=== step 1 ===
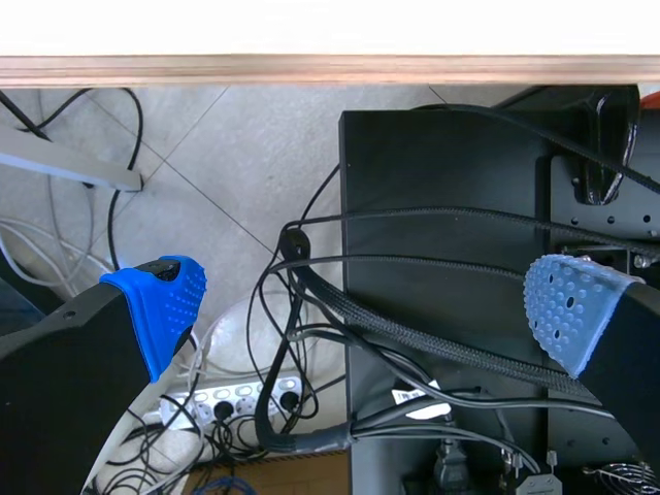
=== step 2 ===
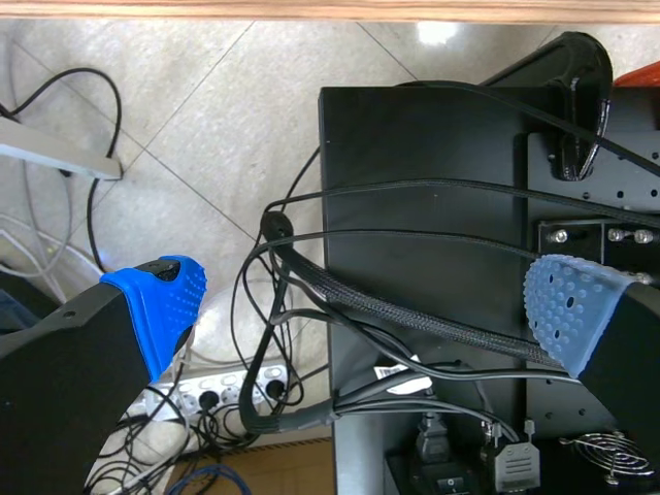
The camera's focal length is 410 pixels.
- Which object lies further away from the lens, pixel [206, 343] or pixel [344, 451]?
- Pixel [206, 343].
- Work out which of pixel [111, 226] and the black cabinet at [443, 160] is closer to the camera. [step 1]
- The black cabinet at [443, 160].
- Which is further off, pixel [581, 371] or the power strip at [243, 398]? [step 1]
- The power strip at [243, 398].
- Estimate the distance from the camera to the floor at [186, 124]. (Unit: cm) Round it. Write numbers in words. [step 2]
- Seventy-six centimetres.
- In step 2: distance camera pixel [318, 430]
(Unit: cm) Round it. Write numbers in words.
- Eighty-five centimetres.
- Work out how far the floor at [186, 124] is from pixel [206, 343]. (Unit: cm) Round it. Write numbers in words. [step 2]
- Forty-three centimetres.
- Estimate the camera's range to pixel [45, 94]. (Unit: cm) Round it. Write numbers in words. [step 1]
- Seventy-five centimetres.
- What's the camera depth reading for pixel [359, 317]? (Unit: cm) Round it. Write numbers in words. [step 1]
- Thirty centimetres.
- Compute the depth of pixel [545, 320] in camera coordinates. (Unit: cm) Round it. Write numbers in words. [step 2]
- Ten centimetres.
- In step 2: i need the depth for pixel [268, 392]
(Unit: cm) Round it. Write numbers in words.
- Seventy-nine centimetres.
